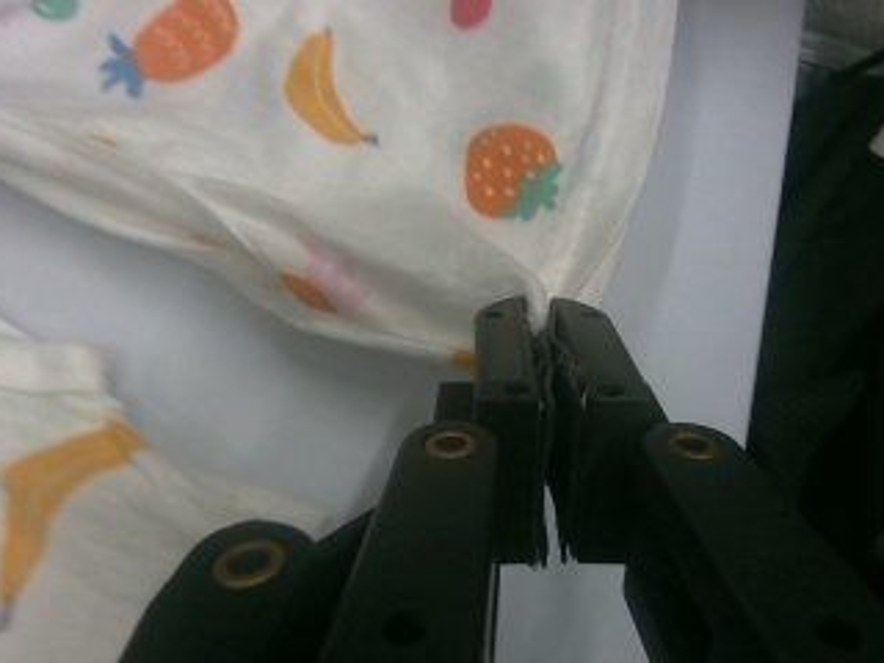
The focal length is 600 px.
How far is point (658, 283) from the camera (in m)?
0.149
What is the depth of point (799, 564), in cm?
5.2
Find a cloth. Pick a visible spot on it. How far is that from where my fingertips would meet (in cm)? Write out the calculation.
Where the fingertips would meet: at (531, 371), depth ≈ 11.4 cm
Cloth: at (379, 153), depth ≈ 13.8 cm
Ahead = object depth − fingertip depth = 13.8 − 11.4 = 2.4 cm
Right of the fingertips ≈ -3.3 cm
Down from the fingertips ≈ -4.9 cm
Distance = √(ahead² + right² + down²) = √(2.4² + (-3.3)² + (-4.9)²) = 6.4 cm
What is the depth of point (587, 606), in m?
0.117
